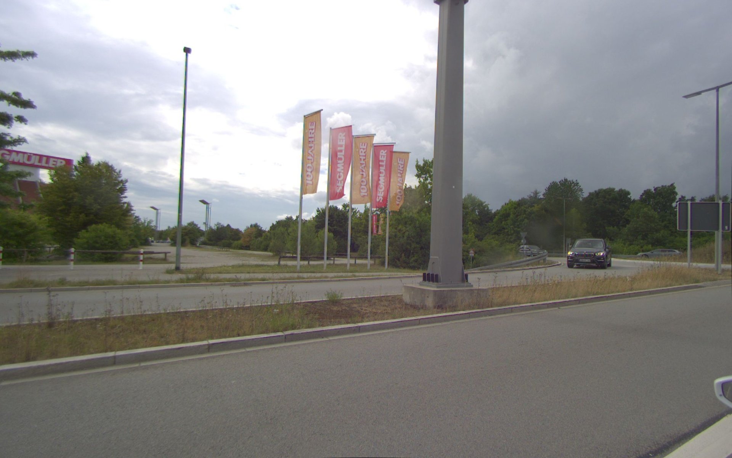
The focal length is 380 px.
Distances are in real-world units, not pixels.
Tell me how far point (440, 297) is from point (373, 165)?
18329 millimetres

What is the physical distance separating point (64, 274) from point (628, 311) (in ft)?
47.0

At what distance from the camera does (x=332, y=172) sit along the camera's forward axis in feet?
69.9

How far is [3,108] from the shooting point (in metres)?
14.1

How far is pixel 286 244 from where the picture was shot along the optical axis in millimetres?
38041

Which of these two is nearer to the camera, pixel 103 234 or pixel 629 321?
pixel 629 321

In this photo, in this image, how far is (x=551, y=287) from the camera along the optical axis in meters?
9.29

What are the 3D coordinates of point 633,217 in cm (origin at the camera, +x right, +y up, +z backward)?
(4260, 225, -6035)

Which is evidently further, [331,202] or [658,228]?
[331,202]

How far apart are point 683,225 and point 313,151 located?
16.4 metres

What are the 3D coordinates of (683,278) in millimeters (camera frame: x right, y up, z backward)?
(9715, -1394, -11577)

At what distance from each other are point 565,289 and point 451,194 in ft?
12.6

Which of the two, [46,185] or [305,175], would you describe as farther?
[46,185]

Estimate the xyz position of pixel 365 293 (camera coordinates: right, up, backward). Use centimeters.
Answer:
(-8, -129, -814)

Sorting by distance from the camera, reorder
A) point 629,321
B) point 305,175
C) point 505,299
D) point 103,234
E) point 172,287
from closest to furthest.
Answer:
1. point 629,321
2. point 505,299
3. point 172,287
4. point 305,175
5. point 103,234

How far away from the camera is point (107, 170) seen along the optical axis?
33471mm

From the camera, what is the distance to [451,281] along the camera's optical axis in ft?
25.4

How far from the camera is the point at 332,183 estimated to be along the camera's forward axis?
21269 mm

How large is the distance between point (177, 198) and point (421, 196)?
72.8 ft

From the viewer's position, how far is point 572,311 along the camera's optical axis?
706cm

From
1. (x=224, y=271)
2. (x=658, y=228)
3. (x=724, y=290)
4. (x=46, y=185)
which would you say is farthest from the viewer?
(x=658, y=228)

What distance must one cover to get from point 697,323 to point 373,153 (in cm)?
2010

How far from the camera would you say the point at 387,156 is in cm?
2431
